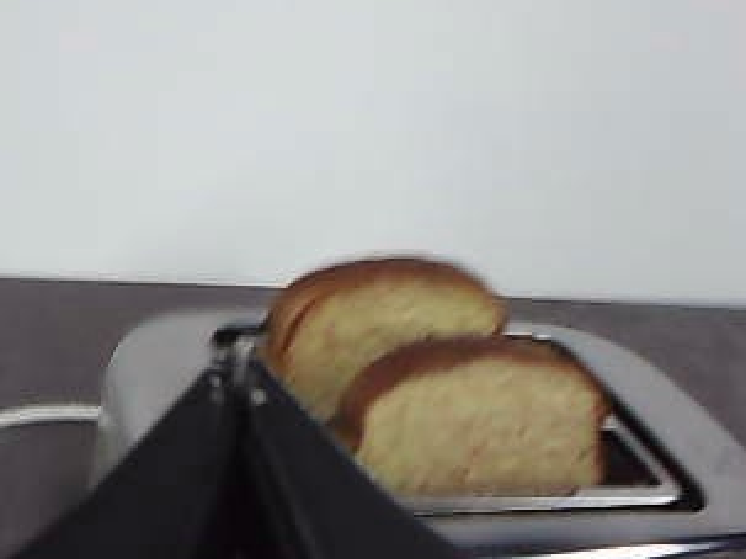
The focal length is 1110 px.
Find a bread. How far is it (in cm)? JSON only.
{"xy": [454, 414], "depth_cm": 38.1}
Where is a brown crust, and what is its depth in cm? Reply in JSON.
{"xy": [409, 360], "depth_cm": 38.0}
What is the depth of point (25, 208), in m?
0.841
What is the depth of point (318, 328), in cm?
43.6
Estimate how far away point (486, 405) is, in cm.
38.3
